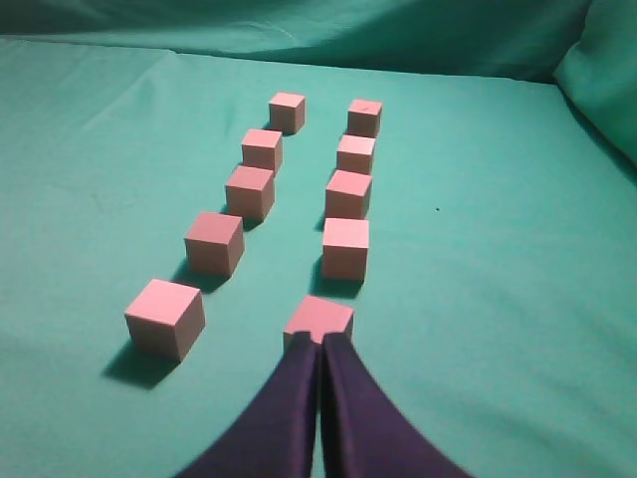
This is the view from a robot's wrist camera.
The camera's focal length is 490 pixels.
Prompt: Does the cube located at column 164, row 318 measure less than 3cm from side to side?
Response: No.

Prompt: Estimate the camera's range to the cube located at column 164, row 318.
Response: 25.7cm.

